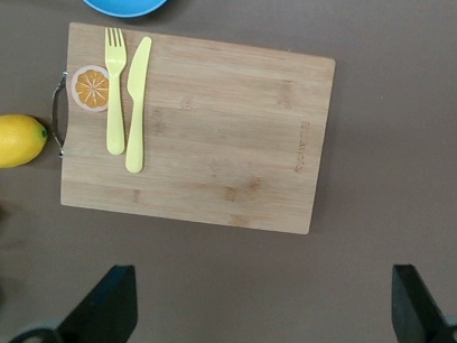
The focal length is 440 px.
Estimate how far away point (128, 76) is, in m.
0.54
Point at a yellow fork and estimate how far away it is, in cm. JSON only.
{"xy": [115, 54], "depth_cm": 52.7}
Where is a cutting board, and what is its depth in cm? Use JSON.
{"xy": [235, 113], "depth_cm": 55.0}
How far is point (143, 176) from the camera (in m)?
0.56
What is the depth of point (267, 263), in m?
0.60
